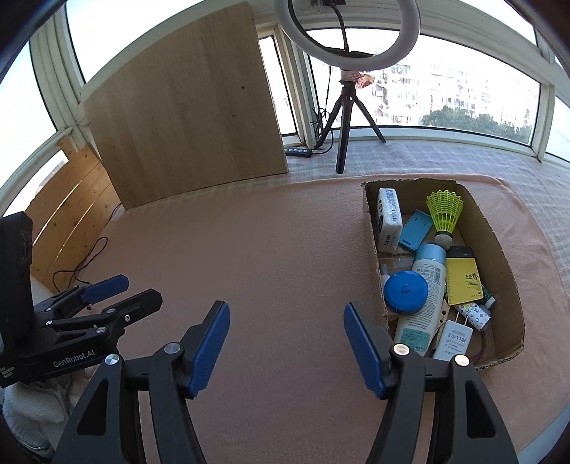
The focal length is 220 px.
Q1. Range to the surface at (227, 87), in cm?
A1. 37.4

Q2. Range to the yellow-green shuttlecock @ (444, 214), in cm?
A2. 25.0

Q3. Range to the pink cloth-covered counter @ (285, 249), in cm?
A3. 33.1

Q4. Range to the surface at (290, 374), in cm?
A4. 20.6

